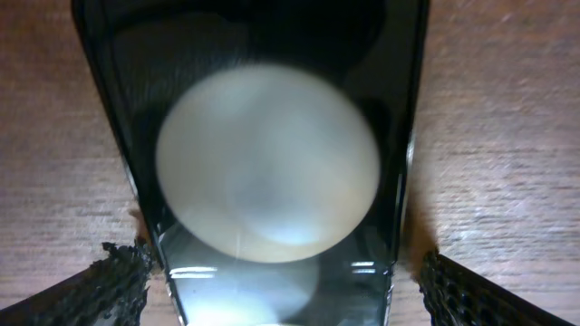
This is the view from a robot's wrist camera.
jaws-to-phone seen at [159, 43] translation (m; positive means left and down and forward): [0.029, -0.067, 0.001]
